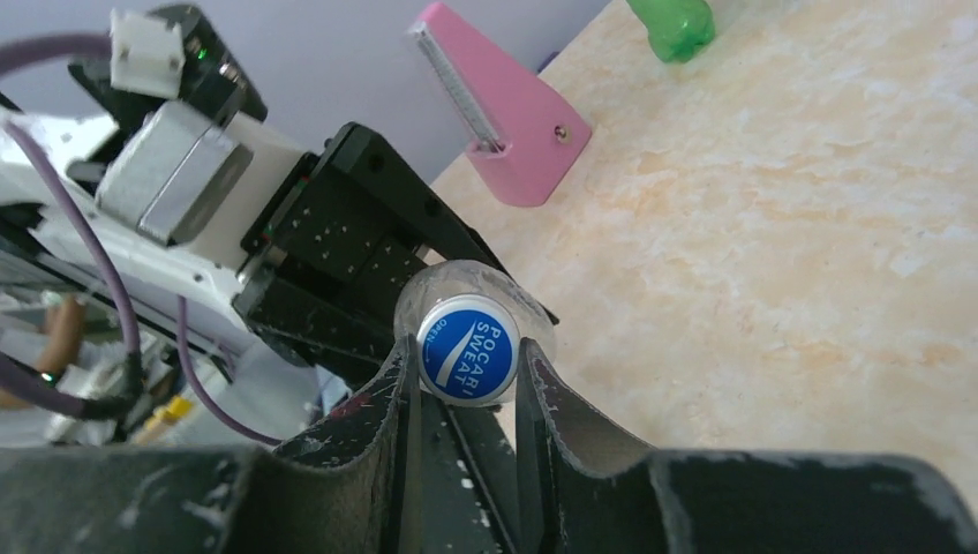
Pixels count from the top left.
I need the 3D location of the green bottle in the camera's coordinate frame (x right, y down, z forward). What is it in cm? (19.8, -23.8, 48.4)
